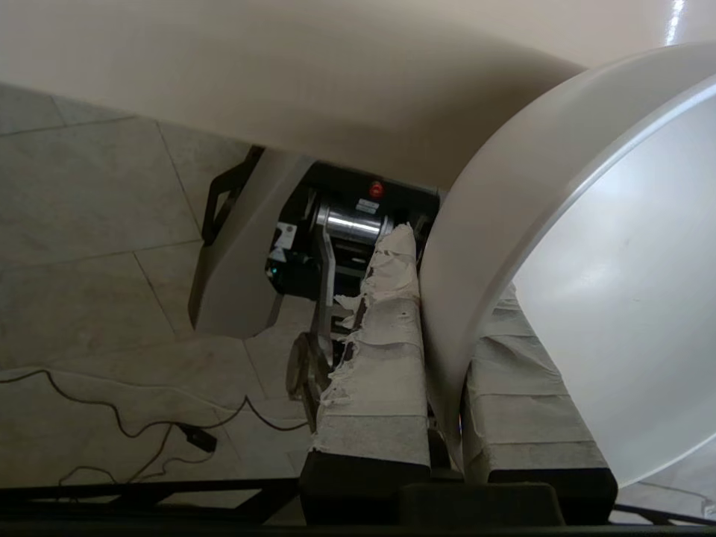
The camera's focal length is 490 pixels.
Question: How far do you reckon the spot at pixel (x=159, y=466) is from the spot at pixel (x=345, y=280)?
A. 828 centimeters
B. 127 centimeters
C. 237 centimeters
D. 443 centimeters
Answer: B

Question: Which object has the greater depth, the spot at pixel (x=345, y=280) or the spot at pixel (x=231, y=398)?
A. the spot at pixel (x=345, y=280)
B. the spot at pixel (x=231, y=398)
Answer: B

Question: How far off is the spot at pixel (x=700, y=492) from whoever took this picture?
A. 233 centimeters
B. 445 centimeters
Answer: A

